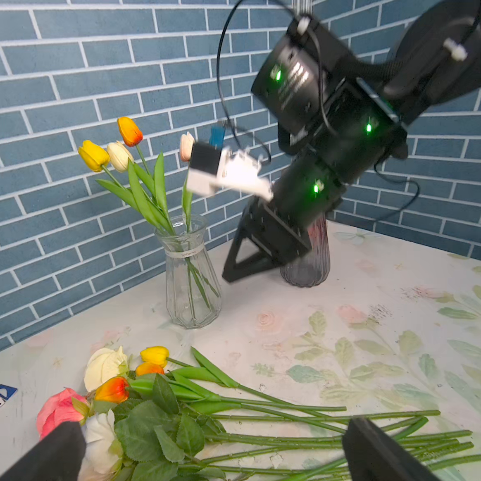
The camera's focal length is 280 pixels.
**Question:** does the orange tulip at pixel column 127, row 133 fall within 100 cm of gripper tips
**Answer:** yes

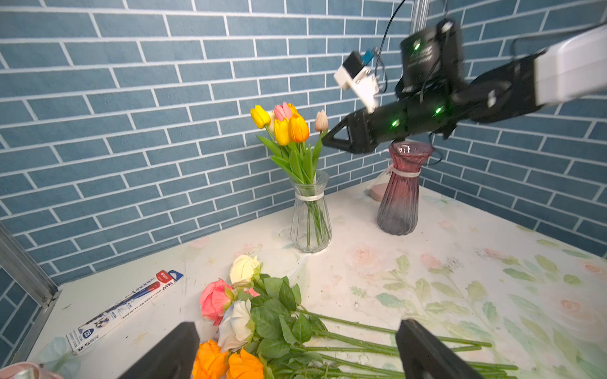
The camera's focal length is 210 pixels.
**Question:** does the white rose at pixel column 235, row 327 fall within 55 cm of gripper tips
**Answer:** yes

